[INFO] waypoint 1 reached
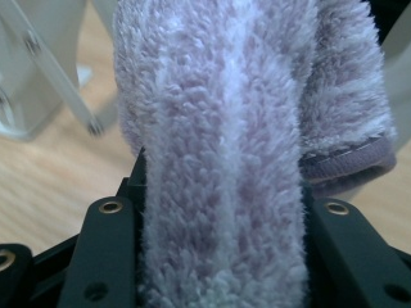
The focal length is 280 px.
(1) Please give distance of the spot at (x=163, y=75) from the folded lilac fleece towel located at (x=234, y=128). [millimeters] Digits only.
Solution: 23
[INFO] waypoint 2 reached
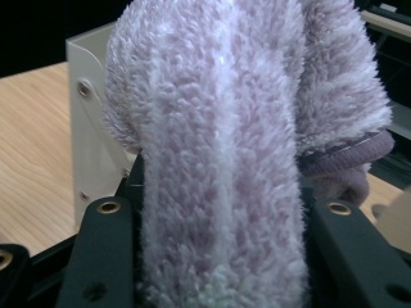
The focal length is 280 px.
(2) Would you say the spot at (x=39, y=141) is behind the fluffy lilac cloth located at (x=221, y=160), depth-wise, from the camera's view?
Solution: Yes
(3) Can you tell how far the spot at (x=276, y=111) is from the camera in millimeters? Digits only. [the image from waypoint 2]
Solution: 70
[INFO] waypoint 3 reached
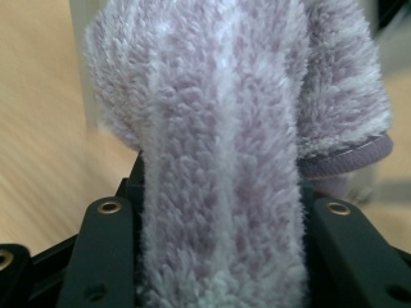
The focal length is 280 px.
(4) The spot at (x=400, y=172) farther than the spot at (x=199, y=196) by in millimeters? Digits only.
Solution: 149
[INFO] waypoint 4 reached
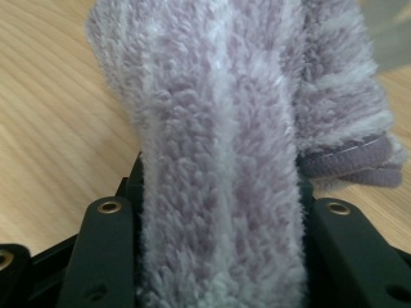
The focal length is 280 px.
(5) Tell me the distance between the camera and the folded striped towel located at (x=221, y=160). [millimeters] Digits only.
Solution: 64
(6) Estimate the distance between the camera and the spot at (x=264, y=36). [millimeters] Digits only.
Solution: 73
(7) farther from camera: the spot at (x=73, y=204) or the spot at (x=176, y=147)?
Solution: spot at (x=73, y=204)
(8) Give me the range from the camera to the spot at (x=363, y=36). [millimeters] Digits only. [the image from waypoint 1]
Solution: 89
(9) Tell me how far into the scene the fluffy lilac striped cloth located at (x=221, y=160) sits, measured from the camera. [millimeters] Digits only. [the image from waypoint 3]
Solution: 64
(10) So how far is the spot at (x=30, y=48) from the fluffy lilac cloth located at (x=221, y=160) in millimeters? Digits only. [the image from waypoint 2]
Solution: 1399
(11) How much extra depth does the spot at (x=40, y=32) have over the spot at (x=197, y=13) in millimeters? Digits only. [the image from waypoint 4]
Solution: 84
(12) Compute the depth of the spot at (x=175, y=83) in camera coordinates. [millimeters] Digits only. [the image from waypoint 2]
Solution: 67
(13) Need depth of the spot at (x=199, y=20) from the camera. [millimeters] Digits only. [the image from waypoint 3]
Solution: 70
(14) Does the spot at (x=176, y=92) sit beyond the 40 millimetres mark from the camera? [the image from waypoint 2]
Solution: Yes
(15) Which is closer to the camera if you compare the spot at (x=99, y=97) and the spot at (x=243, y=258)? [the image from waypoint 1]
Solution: spot at (x=243, y=258)
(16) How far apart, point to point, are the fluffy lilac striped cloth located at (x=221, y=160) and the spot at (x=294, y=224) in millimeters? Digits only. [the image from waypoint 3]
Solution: 25
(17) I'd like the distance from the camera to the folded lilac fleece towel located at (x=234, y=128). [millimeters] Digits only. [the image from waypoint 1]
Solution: 66
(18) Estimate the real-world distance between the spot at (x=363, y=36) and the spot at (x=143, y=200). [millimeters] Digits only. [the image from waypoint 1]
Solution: 83
